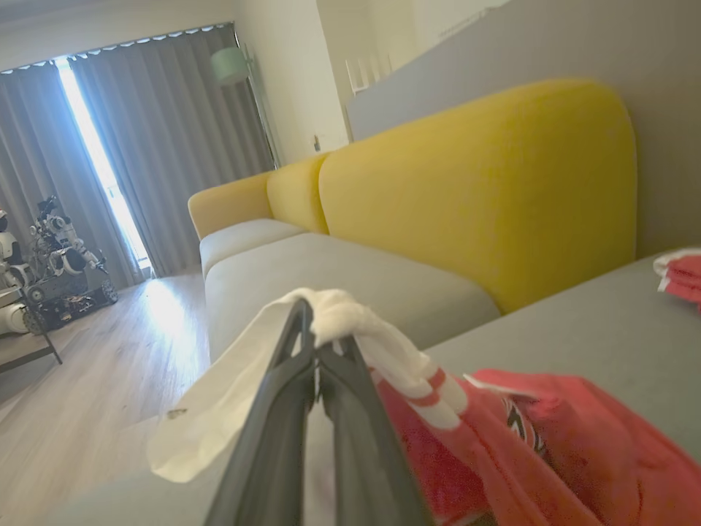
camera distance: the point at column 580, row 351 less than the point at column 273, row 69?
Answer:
Yes
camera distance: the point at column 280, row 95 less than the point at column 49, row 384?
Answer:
No
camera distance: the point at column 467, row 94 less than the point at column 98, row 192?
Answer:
Yes
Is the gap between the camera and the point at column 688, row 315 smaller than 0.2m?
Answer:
No
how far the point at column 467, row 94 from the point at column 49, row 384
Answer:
Best guess: 2.14m.
